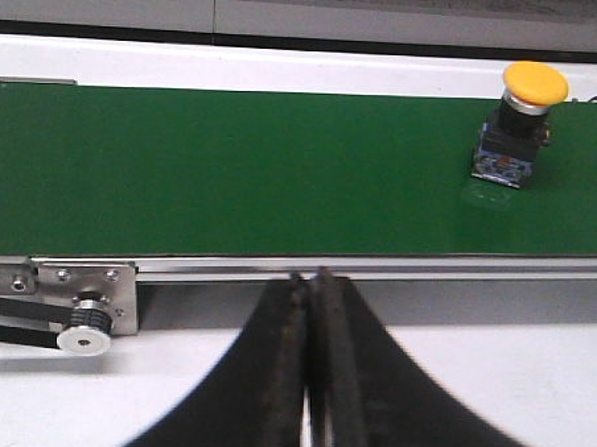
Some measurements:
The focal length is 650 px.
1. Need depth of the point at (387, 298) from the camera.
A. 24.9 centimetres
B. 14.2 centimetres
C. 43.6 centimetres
C
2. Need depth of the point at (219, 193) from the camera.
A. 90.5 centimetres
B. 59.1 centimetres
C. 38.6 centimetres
C
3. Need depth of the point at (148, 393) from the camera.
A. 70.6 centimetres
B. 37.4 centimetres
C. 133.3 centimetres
B
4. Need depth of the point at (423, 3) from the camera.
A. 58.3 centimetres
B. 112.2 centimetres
A
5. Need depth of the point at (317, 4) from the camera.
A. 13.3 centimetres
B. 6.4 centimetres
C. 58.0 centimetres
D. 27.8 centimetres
C
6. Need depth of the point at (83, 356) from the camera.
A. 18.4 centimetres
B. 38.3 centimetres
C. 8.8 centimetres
B
